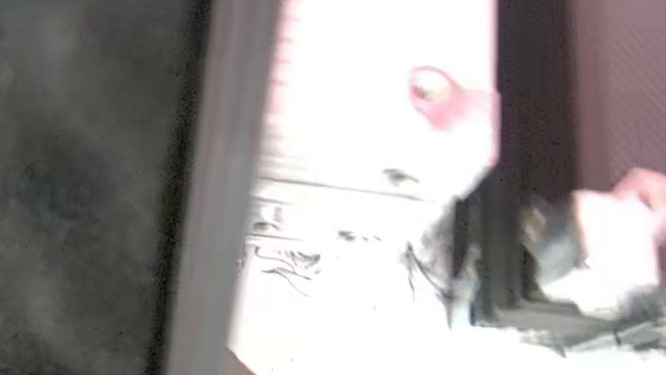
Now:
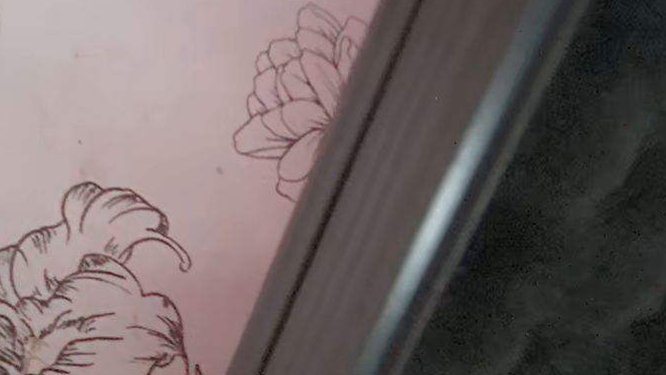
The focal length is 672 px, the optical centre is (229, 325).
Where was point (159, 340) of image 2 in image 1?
out of view
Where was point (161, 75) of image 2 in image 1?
out of view
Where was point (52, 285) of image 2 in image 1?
out of view
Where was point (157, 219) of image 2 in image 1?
out of view
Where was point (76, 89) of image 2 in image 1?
out of view
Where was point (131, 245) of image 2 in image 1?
out of view
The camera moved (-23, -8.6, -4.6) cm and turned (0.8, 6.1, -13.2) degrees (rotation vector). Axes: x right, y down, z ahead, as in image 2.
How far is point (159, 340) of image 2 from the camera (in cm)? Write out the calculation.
In image 1: out of view, so can't triangulate
Depth by eye ≈ 18.3 cm
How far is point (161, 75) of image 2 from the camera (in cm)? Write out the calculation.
In image 1: out of view, so can't triangulate
Depth by eye ≈ 19.8 cm
